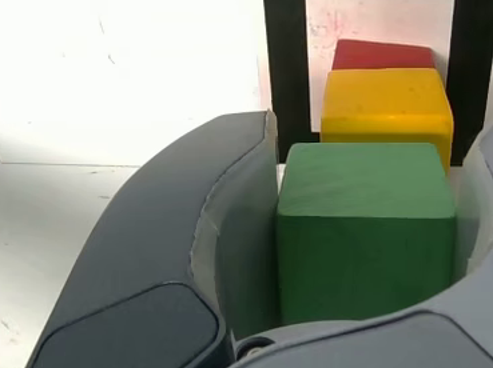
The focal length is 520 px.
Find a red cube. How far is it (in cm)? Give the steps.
Location: (382, 55)
Endpoints: (334, 54), (434, 54)
Span in pixels = 434 - 334 = 100 px
Real span ~ 4.3 cm
Distance from the camera = focal length * real span / span in pixels = 520 * 4.3 / 100 = 22.4 cm
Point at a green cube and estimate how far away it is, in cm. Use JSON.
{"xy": [364, 228], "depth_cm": 11.0}
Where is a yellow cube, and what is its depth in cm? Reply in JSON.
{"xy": [385, 119], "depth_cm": 16.1}
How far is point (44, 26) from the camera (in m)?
0.247
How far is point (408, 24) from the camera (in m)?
0.221
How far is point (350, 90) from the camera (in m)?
0.179
